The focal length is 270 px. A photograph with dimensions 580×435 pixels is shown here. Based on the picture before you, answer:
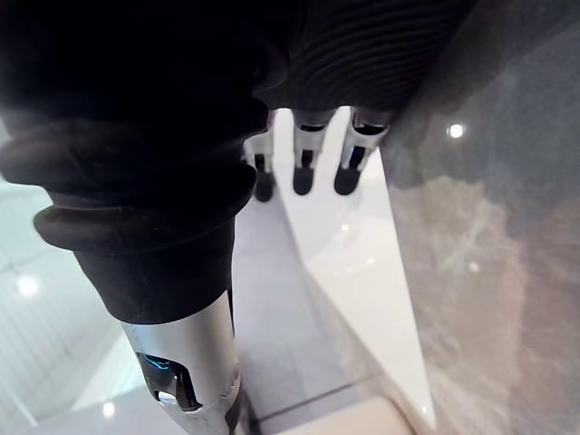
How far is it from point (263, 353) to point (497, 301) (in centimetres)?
59.9

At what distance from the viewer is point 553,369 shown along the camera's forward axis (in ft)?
0.30

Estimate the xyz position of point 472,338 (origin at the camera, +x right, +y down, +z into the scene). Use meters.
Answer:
(0.086, 0.049, 0.124)

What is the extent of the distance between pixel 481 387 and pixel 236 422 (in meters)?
0.11

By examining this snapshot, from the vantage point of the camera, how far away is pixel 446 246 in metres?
0.12

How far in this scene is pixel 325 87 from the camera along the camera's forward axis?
0.09 metres

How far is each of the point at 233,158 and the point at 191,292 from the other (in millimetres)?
36

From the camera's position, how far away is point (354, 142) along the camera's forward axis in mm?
143

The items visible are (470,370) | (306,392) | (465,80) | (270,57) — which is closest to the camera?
(270,57)

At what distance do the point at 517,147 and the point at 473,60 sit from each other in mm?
31

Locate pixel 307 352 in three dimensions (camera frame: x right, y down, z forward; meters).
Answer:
(0.059, 0.286, 0.645)

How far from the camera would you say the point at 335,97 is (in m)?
0.10

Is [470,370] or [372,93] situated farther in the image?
[470,370]

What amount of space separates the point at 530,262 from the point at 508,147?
0.04 metres

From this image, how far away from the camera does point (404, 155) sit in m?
0.12

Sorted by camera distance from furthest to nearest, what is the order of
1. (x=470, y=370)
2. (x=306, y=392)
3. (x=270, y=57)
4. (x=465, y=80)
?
(x=306, y=392) → (x=470, y=370) → (x=465, y=80) → (x=270, y=57)

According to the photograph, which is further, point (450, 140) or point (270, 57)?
point (450, 140)

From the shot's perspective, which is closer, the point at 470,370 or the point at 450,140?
the point at 450,140

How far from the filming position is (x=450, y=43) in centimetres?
7.6

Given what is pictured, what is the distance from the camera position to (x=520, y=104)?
7.6 centimetres

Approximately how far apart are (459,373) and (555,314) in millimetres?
69

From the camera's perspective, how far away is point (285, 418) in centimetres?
68.3

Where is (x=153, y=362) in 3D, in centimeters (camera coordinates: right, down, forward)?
(-3.5, 3.6, 7.5)
